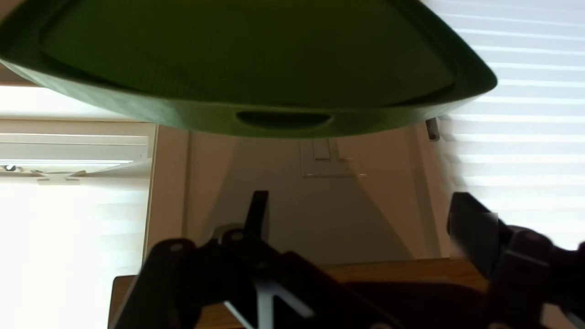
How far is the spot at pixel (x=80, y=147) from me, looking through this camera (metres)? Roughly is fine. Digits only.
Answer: 0.66
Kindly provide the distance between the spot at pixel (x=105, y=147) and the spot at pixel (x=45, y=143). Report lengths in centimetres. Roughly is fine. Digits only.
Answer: 12
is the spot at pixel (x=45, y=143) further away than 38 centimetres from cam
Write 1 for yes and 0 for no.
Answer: 1
